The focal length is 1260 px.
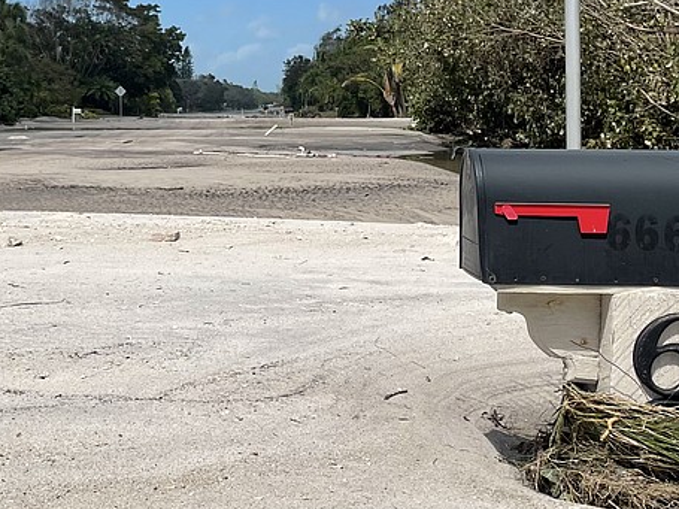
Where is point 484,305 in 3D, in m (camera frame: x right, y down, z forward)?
(0.85, 0.29, 7.78)

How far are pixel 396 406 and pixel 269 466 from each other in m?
1.03

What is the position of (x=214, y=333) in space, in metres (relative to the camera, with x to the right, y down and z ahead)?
(-0.68, 0.43, 6.85)

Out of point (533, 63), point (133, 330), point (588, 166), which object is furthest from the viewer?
point (533, 63)

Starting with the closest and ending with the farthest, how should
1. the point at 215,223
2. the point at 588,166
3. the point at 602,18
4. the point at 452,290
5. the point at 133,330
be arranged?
the point at 588,166 → the point at 133,330 → the point at 452,290 → the point at 215,223 → the point at 602,18

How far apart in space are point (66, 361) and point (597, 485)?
2727 millimetres

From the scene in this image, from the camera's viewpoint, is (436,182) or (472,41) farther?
(472,41)

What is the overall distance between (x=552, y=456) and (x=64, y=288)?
13.7 feet

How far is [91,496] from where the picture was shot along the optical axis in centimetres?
433

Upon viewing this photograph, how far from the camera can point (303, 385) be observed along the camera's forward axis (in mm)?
5884

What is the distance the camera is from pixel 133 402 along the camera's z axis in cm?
547

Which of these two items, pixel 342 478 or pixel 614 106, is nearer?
pixel 342 478

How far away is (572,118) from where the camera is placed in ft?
19.4

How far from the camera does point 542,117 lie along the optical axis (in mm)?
26756

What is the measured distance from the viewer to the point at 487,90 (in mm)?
28045

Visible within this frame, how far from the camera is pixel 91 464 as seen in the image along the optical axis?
15.2ft

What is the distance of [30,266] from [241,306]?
6.70 feet

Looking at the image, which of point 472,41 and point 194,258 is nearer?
point 194,258

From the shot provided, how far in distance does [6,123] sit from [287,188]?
49.6 meters

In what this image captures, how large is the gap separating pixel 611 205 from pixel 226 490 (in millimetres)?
1632

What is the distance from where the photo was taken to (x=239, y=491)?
4.44 m

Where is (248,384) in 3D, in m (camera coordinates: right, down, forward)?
(-0.42, 0.59, 5.86)

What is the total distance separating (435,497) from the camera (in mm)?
4441
